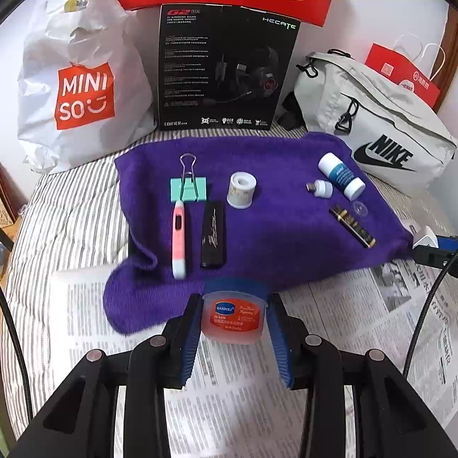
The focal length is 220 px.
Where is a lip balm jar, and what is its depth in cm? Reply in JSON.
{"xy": [233, 315], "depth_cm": 10.5}
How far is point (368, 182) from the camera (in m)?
0.281
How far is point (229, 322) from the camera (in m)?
0.104
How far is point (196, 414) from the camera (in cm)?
13.4
